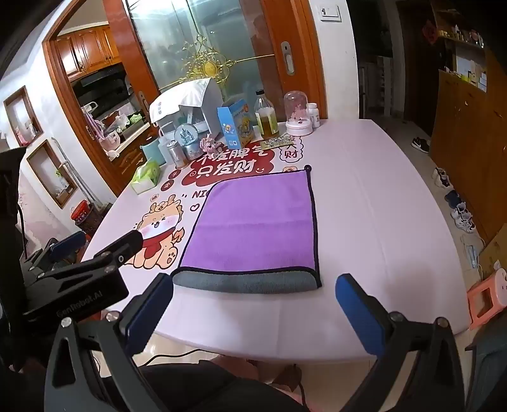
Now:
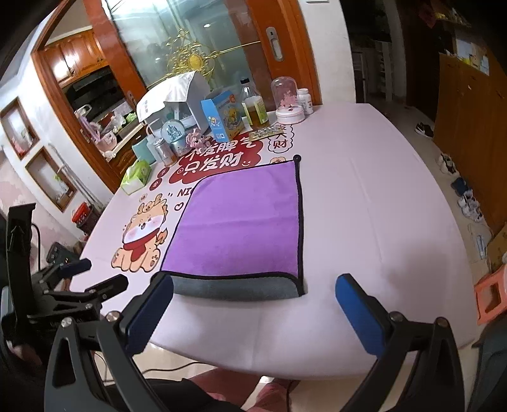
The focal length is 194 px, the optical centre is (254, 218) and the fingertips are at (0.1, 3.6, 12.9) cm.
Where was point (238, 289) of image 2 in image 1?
[259, 283]
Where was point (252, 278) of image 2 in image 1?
[272, 272]
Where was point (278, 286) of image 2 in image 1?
[299, 279]
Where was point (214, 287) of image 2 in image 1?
[235, 281]
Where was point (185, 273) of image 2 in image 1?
[206, 269]
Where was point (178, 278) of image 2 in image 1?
[199, 273]
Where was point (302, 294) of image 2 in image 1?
[319, 286]
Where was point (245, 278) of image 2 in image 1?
[265, 273]
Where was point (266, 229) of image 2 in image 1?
[282, 231]
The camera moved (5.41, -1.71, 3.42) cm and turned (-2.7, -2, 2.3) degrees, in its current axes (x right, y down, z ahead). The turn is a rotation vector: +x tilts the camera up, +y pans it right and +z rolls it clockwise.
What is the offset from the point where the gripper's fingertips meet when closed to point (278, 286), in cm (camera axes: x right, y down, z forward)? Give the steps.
Same point in image 1: (299, 279)
Lens distortion: small
Corrected for the turn = (299, 279) rotated by (2.7, 2, -2.3) degrees = (308, 268)
Parallax in x = 308 - 278 = 30 px
Pixels from centre = 308 - 254 = 54 px
Depth = (focal length * move right - pixels from centre * move ahead) / parallax = (194 * 5.41 - 54 * 3.42) / 30 = (1049.54 - 184.68) / 30 = 864.86 / 30 = 28.8 cm
Right of the camera ≈ 3.9 cm
Down from the camera ≈ 10.7 cm
Offset = (right, down, depth) - fingertips = (3.9, 10.7, 28.8) - (0.1, 3.6, 12.9) = (3.8, 7.1, 15.9) cm
Between the fingers? no
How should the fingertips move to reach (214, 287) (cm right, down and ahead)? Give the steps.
Same point in image 1: (235, 281)
Lens distortion: too large to triangulate
Depth ≈ 31.4 cm
Right of the camera ≈ -6.9 cm
Down from the camera ≈ 11.9 cm
Offset = (right, down, depth) - fingertips = (-6.9, 11.9, 31.4) - (0.1, 3.6, 12.9) = (-7.0, 8.3, 18.5) cm
Between the fingers? no
